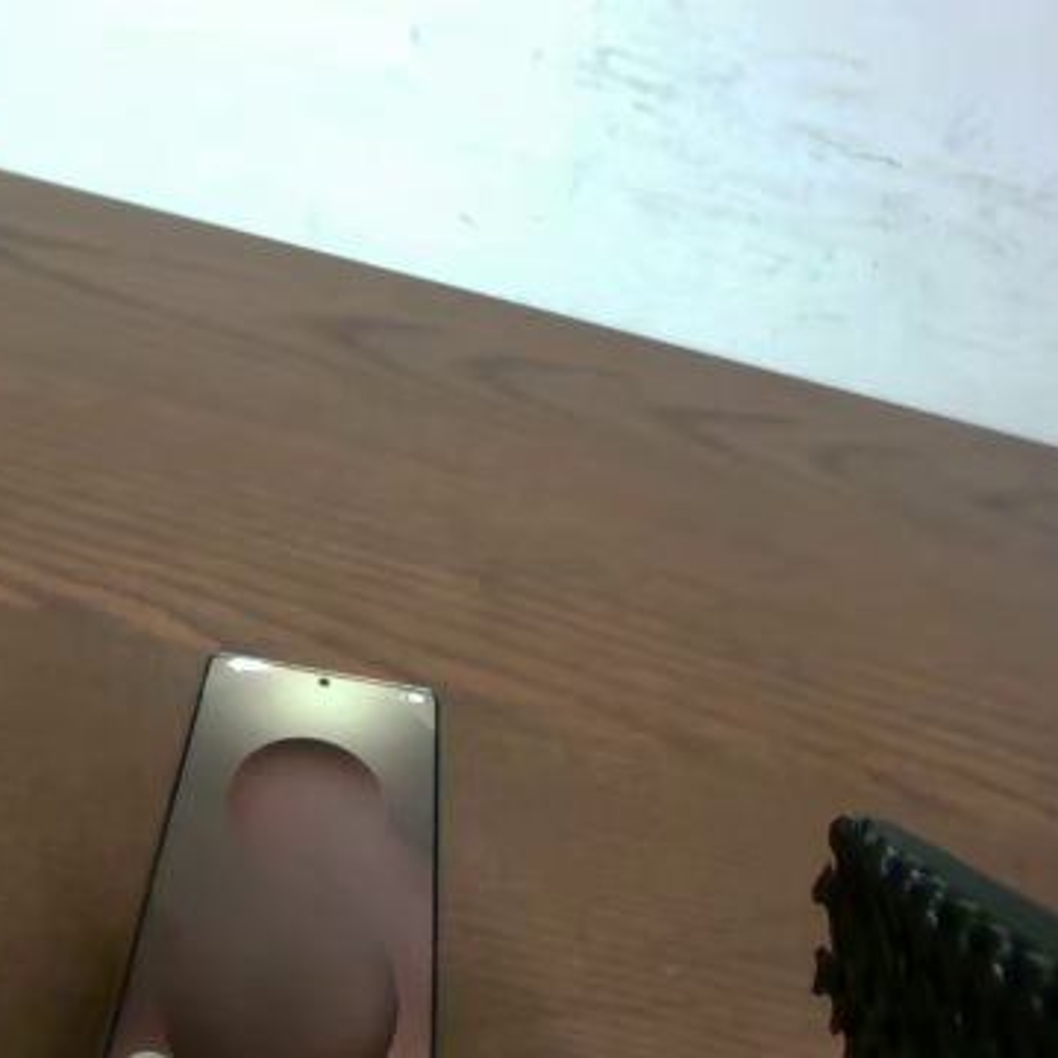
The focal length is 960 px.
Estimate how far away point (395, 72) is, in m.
0.541
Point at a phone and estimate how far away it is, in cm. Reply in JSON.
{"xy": [283, 950], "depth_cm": 24.9}
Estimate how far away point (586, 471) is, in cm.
47.2
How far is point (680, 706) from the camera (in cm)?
35.8
